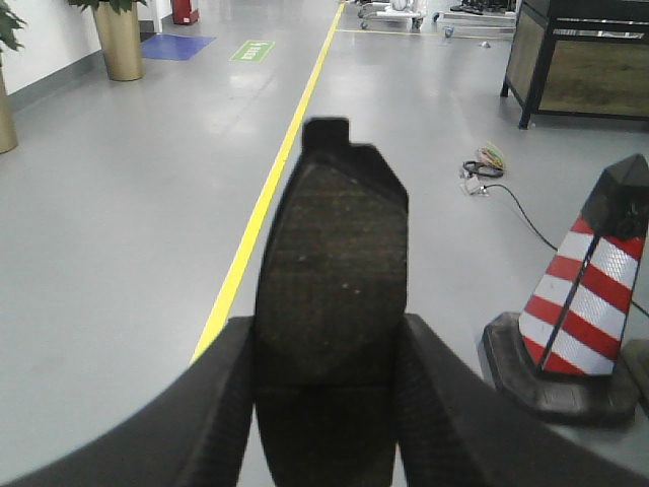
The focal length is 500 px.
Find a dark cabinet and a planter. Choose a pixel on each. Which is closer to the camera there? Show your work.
Dark cabinet: pixel (583, 52), depth ≈ 278.5 cm
Planter: pixel (123, 35), depth ≈ 345.0 cm
Comparison: 278.5 < 345.0
Closer: dark cabinet
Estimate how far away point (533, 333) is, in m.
1.381
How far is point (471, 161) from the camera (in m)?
2.579
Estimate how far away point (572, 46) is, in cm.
277.7
